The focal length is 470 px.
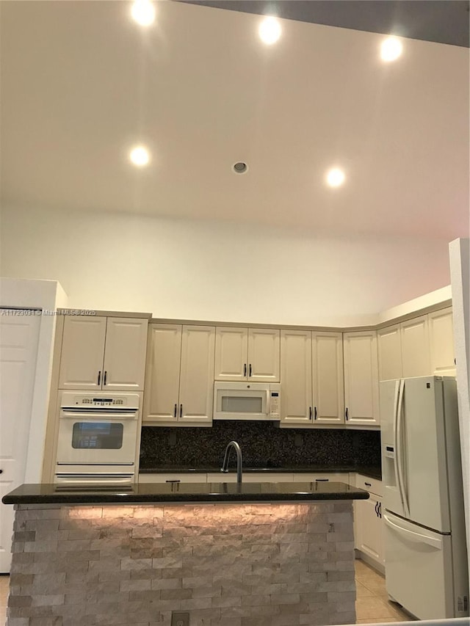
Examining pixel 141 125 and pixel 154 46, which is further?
pixel 141 125

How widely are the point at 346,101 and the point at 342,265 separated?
7.60 ft

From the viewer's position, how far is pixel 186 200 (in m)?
4.88

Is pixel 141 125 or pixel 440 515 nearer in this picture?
pixel 440 515

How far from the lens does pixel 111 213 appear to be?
203 inches

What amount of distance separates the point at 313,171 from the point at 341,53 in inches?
52.5

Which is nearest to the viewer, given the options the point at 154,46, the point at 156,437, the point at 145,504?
the point at 145,504

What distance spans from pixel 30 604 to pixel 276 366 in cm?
326

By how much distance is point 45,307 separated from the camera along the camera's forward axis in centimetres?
429

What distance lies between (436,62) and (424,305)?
2.08m

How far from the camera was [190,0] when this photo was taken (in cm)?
135

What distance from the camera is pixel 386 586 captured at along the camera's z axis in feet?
11.9

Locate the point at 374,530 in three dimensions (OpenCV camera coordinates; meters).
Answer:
(1.26, 1.98, 4.29)

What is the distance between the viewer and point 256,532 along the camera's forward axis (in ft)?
7.43

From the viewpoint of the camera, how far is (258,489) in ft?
7.55

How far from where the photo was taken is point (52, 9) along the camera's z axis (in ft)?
9.17

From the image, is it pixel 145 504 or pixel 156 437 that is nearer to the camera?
pixel 145 504

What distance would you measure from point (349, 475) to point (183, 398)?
184cm

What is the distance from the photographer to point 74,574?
209cm

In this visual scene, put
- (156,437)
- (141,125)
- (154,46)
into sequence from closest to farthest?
(154,46), (141,125), (156,437)

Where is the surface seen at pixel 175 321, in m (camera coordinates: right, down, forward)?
(-0.61, 0.09, 4.81)

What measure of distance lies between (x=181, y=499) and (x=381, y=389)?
7.87 ft

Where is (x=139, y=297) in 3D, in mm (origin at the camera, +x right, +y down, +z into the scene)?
(-1023, -166, 5078)
